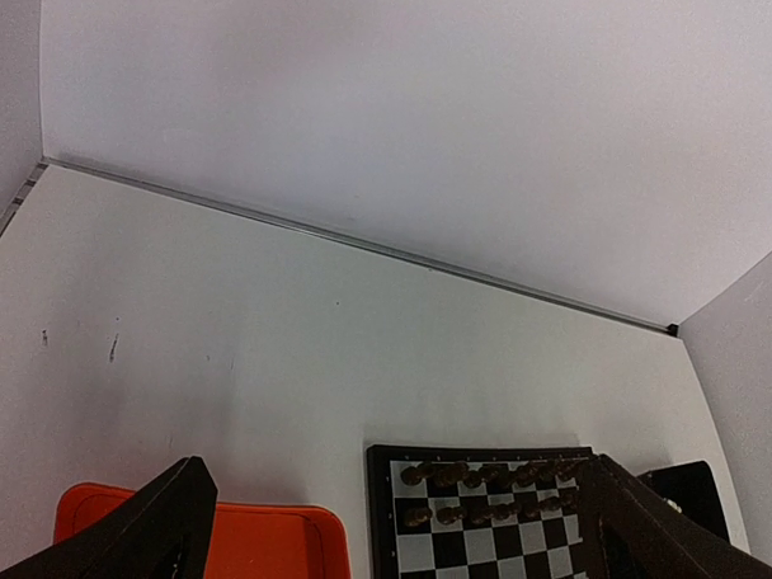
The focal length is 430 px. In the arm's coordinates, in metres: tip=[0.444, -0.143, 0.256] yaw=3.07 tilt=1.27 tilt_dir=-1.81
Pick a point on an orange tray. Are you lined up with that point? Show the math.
Orange tray: pixel (258, 541)
Spot straight below the gripper: (234, 556)
Gap right in the image ~ 0.016 m
Gap up in the image ~ 0.015 m
Image right, in the arm's axes = (cos(yaw), sin(yaw)) = (cos(3.07), sin(3.07)) = (-0.997, 0.072)
Image up, in the arm's axes = (-sin(yaw), cos(yaw)) = (-0.072, -0.997)
Move = gap right * image right + gap up * image up = 0.016 * (-0.997, 0.072) + 0.015 * (-0.072, -0.997) = (-0.017, -0.014) m
Target = tip + move = (0.444, -0.143) + (-0.017, -0.014) = (0.427, -0.157) m
Length of the move = sqrt((-0.017)**2 + (-0.014)**2) = 0.022 m
Lined up (within 0.02 m)? 0.022 >= 0.02, so no
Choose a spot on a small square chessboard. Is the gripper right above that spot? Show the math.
Small square chessboard: pixel (521, 546)
Spot straight below the gripper: (234, 556)
Gap right in the image ~ 0.249 m
Gap up in the image ~ 0.025 m
Image right, in the arm's axes = (cos(yaw), sin(yaw)) = (cos(3.07), sin(3.07)) = (-0.997, 0.072)
Image up, in the arm's axes = (-sin(yaw), cos(yaw)) = (-0.072, -0.997)
Move = gap right * image right + gap up * image up = 0.249 * (-0.997, 0.072) + 0.025 * (-0.072, -0.997) = (-0.250, -0.007) m
Target = tip + move = (0.444, -0.143) + (-0.250, -0.007) = (0.194, -0.150) m
Length of the move = sqrt((-0.250)**2 + (-0.007)**2) = 0.250 m
Lined up (within 0.02 m)? 0.250 >= 0.02, so no
